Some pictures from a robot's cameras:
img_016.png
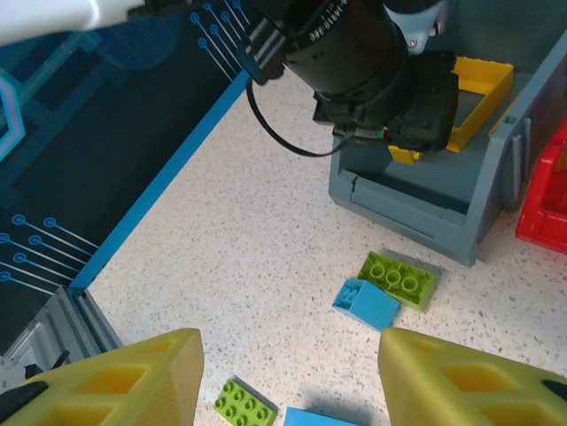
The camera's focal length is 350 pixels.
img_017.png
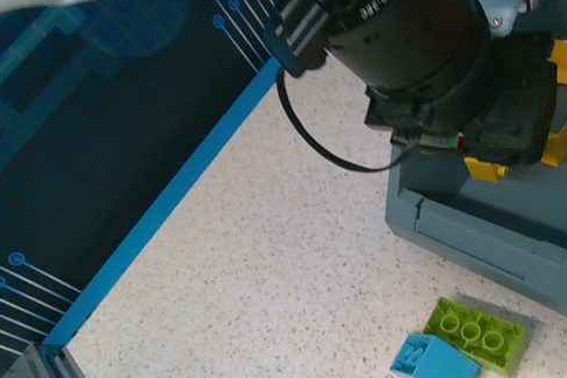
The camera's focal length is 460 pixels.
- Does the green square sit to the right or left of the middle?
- Right.
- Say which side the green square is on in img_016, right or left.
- Right.
